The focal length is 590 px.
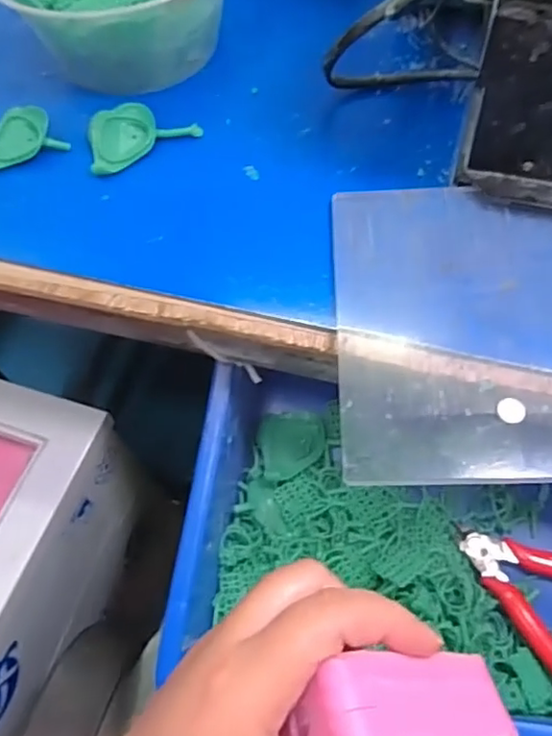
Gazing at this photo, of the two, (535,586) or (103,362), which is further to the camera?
(103,362)

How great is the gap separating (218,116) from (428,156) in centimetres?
14.4

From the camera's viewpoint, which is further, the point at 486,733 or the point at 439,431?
the point at 439,431

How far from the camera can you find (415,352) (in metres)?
0.29

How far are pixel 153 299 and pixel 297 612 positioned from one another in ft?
0.62

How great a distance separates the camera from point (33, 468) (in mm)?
458

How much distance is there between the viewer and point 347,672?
7.61 inches

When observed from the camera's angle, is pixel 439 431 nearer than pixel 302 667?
No

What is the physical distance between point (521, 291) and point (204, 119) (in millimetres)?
235

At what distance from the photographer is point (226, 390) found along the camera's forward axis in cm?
37.1

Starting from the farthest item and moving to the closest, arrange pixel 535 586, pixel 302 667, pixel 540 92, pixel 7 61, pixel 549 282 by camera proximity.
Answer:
pixel 7 61, pixel 535 586, pixel 549 282, pixel 540 92, pixel 302 667

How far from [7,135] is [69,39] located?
0.08 meters

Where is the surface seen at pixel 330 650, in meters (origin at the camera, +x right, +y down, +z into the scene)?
(0.017, 0.087, 0.195)

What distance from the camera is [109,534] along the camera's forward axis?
1.758ft

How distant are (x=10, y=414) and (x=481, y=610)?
361mm

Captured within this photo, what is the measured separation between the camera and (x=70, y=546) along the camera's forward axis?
47.5cm

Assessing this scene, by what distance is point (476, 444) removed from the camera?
10.62 inches

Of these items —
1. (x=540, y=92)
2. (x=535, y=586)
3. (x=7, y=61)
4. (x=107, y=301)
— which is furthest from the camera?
(x=7, y=61)

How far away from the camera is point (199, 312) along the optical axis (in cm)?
32.1

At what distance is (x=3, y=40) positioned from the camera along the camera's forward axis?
0.48 meters

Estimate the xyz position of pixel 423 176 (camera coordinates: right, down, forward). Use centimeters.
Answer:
(9.0, -11.7, 34.8)

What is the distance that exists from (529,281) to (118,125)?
270 mm

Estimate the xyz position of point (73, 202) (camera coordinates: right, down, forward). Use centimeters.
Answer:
(-12.7, -10.5, 36.8)
